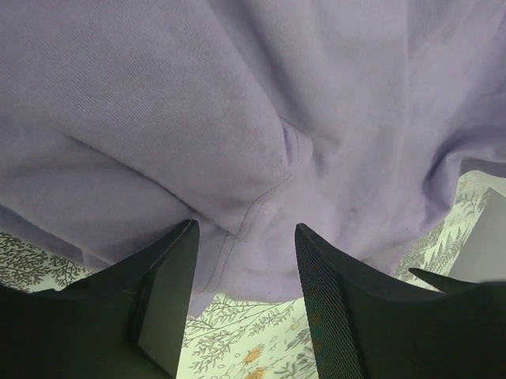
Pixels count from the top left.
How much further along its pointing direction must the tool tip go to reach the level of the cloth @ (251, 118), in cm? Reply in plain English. I'd say 2.2 cm.
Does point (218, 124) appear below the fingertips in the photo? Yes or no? No.
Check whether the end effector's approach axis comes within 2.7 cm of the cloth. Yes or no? No.
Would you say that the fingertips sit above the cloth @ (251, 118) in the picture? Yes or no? No.
